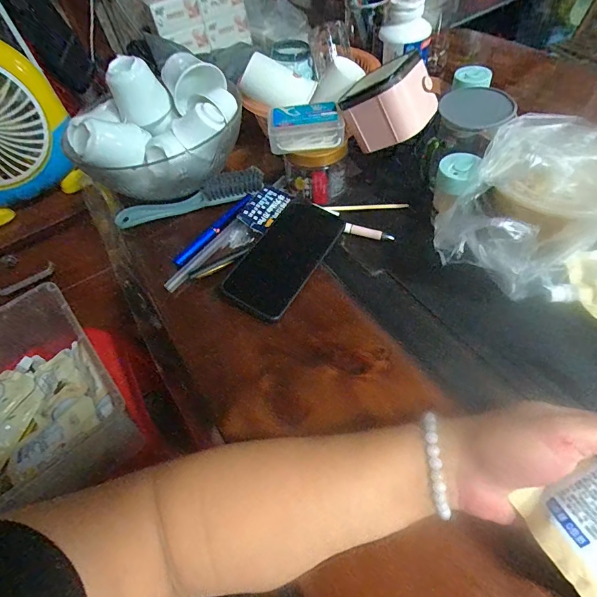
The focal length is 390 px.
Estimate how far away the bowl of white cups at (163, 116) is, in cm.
48.4
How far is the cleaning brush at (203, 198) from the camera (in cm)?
50.8
